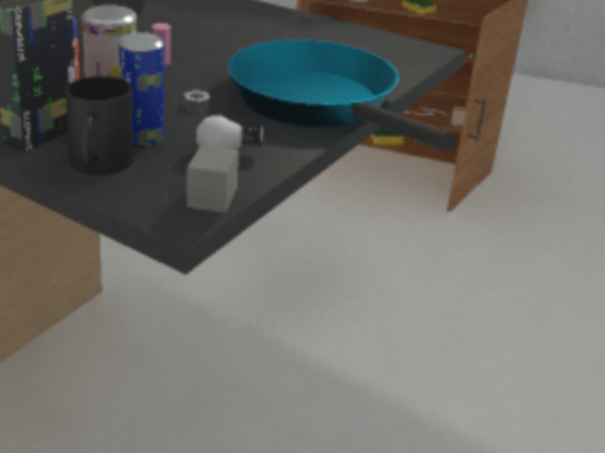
<question>Is pixel x=388, y=73 more than 87 cm from where the picture was taken? Answer in JSON.</question>
<answer>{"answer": true}</answer>
<question>I wonder if the pan located at x=323, y=82 is further away from the camera than the can located at x=144, y=84. Answer in JSON.</question>
<answer>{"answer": true}</answer>
<question>Which sits in front relative to the camera, the box located at x=33, y=65 or pixel x=308, y=26? Answer in JSON.</question>
<answer>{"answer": "box located at x=33, y=65"}</answer>
<question>What's the range from the camera to pixel x=159, y=48? Answer in cm. Answer in JSON.</question>
<answer>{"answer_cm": 92.6}</answer>
<question>Work out how far the pan located at x=323, y=82 is from the box located at x=33, y=65. Answer in cm. Answer in JSON.</question>
<answer>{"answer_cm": 45.1}</answer>
<question>Along the viewing direction, how far away is the block located at x=212, y=178? Answer in cm. Answer in JSON.</question>
<answer>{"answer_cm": 85.3}</answer>
<question>What's the camera's distance to pixel x=122, y=77? Answer in cm. Answer in JSON.</question>
<answer>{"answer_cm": 93.9}</answer>
<question>Compared with pixel x=212, y=182, is pixel x=150, y=293 farther from the camera? Answer in JSON.</question>
<answer>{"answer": true}</answer>
